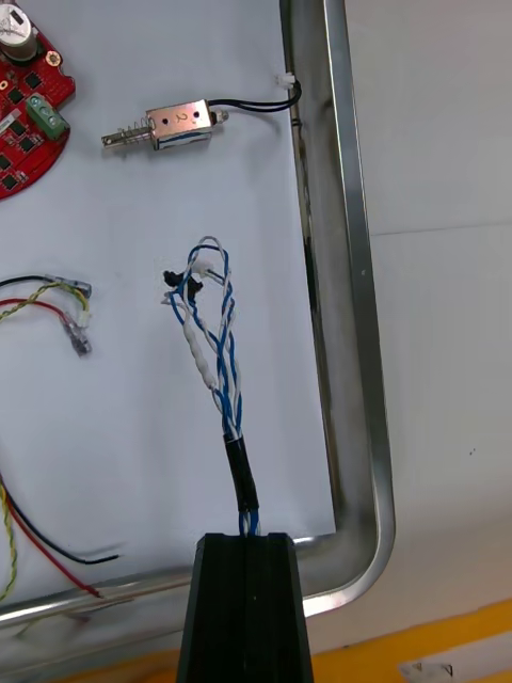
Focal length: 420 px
Need to know the nearer one: the spot at [464, 303] or the spot at [218, 188]. Format: JSON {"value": "spot at [218, 188]"}
distance from the spot at [218, 188] to the spot at [79, 140]? Measure in cm. Format: JSON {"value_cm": 7.0}
I'd like to know the distance between the spot at [404, 243] and the spot at [384, 38]. Measure in cm. Format: JSON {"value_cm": 11.3}
